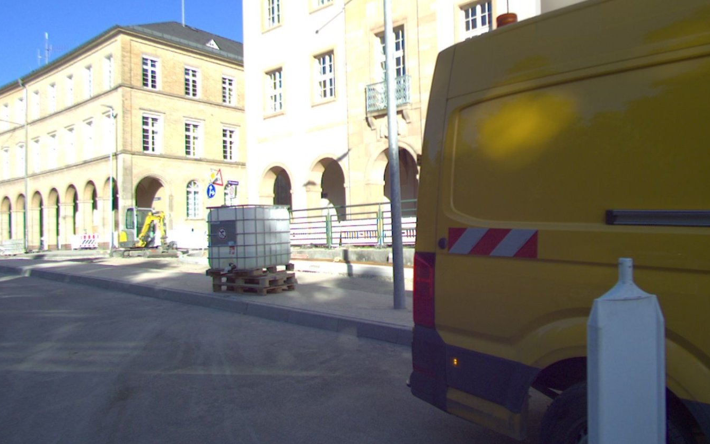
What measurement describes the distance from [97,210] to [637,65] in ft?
156

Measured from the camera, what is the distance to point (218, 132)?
129ft

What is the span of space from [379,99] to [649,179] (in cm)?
1863

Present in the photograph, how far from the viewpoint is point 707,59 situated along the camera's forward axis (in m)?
2.06

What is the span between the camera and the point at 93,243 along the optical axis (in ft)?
122

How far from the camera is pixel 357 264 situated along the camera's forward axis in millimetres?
14044

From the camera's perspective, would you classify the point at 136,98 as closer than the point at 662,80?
No

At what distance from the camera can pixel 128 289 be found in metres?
10.9

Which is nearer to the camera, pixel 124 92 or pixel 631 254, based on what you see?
pixel 631 254

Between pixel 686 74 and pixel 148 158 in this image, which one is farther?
pixel 148 158

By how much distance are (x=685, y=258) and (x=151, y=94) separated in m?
37.5

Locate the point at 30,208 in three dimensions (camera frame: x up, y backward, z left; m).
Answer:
(1.12, -44.46, 25.84)

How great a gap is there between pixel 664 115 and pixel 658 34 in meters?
0.36

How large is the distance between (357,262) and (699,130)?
40.3 ft

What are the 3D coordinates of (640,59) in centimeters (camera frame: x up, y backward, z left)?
(70, -224, -127)

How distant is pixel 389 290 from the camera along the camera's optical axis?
10952 mm

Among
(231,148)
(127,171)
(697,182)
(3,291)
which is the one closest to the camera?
(697,182)

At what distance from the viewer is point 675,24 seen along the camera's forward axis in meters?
2.16

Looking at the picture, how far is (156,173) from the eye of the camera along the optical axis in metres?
35.8

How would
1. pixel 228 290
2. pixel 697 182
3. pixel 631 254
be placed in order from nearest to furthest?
pixel 697 182, pixel 631 254, pixel 228 290

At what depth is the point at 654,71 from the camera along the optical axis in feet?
7.23

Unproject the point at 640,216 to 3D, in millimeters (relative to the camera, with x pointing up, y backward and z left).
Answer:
(25, -2229, -1252)

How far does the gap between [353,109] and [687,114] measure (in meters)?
19.5
